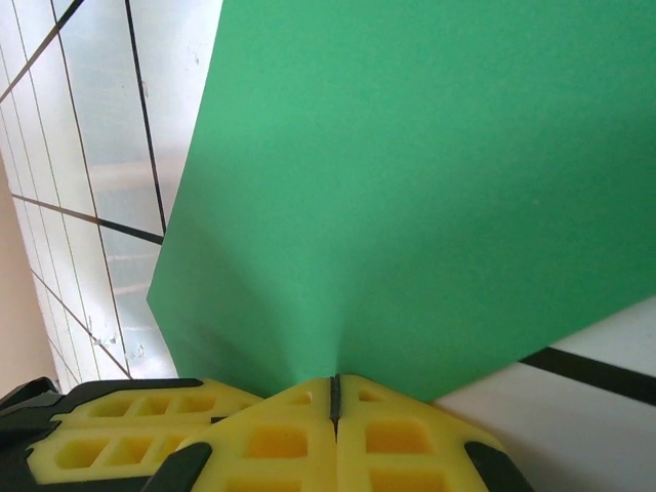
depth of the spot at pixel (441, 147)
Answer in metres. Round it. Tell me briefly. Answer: The distance from the camera to the spot at pixel (441, 147) is 0.06 meters.
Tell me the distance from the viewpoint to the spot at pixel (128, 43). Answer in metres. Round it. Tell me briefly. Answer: The spot at pixel (128, 43) is at a depth of 0.14 meters.
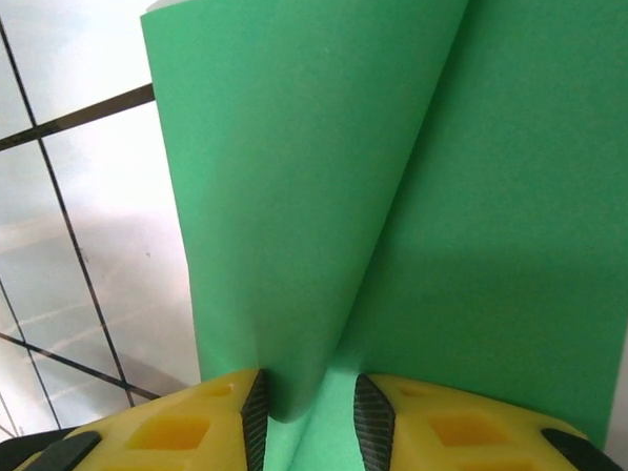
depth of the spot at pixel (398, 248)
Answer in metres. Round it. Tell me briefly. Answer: The distance from the camera to the spot at pixel (398, 248) is 0.07 meters.
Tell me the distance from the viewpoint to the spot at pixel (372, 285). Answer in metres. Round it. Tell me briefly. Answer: The spot at pixel (372, 285) is at a depth of 0.08 meters.
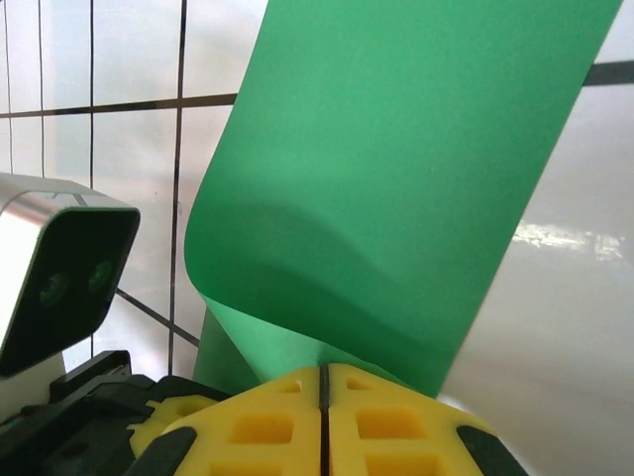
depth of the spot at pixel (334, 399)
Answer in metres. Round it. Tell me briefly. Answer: The distance from the camera to the spot at pixel (334, 399) is 0.07 meters.
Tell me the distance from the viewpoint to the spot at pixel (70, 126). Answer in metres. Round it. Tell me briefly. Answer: The spot at pixel (70, 126) is at a depth of 0.25 meters.
